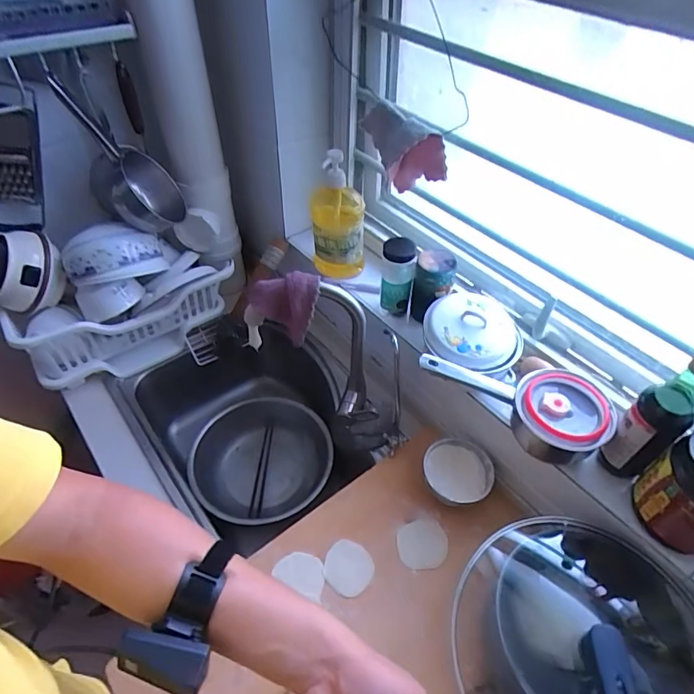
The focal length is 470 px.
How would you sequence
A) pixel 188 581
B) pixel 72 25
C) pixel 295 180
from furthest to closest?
pixel 295 180 → pixel 72 25 → pixel 188 581

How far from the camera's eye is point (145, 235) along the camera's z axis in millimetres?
920

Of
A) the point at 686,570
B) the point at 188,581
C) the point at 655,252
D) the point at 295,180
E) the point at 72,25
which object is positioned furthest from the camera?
the point at 295,180

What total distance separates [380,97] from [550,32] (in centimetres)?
29.0

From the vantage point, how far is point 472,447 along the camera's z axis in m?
0.836

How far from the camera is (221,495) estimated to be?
42.05 inches

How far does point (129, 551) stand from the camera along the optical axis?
389mm

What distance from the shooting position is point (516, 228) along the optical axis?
1019 millimetres

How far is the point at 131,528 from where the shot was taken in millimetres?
399

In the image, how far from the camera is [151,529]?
404 millimetres

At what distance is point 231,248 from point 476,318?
1.995ft

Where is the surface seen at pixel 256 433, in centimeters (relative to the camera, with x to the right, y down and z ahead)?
(-22.1, 21.0, 114.0)

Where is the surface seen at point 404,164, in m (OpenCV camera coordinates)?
(0.095, -0.301, 0.769)

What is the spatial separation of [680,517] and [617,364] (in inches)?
11.15

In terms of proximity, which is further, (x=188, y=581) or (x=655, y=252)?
(x=655, y=252)

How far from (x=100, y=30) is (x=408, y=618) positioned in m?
1.070

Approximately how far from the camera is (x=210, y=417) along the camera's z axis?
3.820 ft

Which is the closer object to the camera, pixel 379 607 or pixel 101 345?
pixel 379 607

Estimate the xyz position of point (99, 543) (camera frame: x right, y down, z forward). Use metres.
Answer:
(-0.204, 0.162, 0.384)

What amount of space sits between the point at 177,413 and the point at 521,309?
839mm

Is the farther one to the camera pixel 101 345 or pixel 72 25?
pixel 101 345

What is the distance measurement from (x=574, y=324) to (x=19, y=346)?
102.8cm

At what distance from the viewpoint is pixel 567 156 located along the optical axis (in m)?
0.825
